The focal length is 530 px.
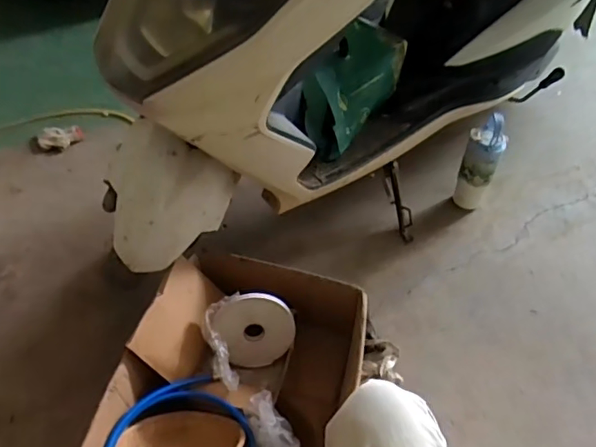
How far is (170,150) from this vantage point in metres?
0.970

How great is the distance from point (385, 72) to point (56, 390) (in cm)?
96.2

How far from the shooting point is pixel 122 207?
978 mm

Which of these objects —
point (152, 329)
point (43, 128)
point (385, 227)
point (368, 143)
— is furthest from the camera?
point (43, 128)

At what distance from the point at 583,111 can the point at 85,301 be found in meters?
1.686

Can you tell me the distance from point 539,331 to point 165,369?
81.7 centimetres

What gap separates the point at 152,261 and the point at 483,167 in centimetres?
85.0

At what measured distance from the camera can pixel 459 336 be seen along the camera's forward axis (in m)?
1.175

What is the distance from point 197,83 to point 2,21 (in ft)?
5.692

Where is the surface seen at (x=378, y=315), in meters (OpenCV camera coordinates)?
(0.184, 0.211, 1.222)

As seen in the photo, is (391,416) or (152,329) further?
(152,329)

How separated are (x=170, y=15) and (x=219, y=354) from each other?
60.9 centimetres

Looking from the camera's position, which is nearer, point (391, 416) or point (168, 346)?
point (391, 416)

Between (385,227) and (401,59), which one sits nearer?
(401,59)

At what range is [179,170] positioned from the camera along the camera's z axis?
97.3 centimetres

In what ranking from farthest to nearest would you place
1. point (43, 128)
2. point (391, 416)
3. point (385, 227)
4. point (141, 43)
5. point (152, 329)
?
point (43, 128) → point (385, 227) → point (152, 329) → point (141, 43) → point (391, 416)

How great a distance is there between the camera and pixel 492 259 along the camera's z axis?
4.420ft

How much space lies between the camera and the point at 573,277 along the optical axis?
1322 millimetres

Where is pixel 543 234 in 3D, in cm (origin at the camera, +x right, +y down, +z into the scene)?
(64.4, 3.0, 140.4)

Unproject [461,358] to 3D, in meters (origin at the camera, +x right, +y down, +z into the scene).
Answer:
(0.349, 0.287, 1.138)

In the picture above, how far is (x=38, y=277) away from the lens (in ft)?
4.114

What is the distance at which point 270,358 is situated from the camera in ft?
3.479

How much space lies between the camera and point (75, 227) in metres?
1.359
